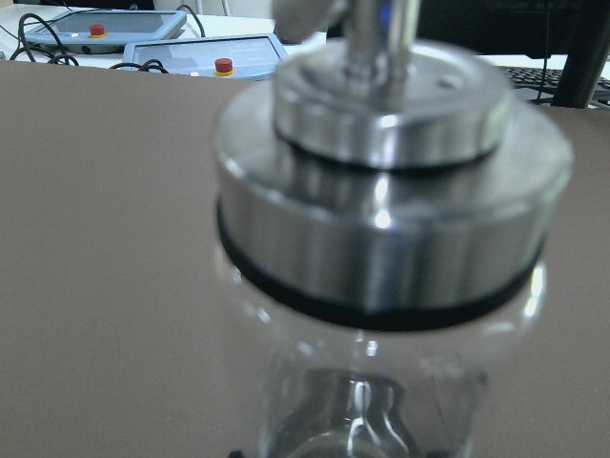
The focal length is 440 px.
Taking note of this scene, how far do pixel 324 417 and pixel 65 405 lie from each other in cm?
12.2

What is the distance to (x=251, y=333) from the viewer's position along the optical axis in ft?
0.833

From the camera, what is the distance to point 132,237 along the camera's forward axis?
30.2 cm

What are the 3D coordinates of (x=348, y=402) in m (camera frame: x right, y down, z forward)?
(0.021, 0.085, 0.216)

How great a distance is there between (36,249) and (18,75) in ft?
1.142

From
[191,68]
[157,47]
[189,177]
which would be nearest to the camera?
[189,177]

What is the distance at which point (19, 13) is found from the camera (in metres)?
1.141

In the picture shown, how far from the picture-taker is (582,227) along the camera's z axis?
12.63 inches

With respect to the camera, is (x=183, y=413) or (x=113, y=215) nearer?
(x=183, y=413)

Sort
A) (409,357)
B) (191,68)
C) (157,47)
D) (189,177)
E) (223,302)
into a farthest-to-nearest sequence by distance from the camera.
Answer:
(157,47)
(191,68)
(189,177)
(223,302)
(409,357)

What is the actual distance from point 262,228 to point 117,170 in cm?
14.5

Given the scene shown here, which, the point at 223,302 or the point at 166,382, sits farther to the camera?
the point at 223,302

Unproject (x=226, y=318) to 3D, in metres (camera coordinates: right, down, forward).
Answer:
(-0.046, 0.052, 0.255)

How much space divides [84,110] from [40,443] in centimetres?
35.8

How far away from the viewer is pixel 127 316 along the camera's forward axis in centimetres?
24.9

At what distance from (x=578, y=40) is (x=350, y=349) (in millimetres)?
448

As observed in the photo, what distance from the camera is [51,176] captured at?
0.358m

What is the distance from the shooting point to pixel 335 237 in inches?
11.55

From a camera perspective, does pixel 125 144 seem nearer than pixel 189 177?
No

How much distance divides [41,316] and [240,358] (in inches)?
4.56

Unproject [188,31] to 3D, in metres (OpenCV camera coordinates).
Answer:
(-0.270, -0.447, 1.008)

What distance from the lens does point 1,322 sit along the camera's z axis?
24.3cm

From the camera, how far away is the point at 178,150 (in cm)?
39.5
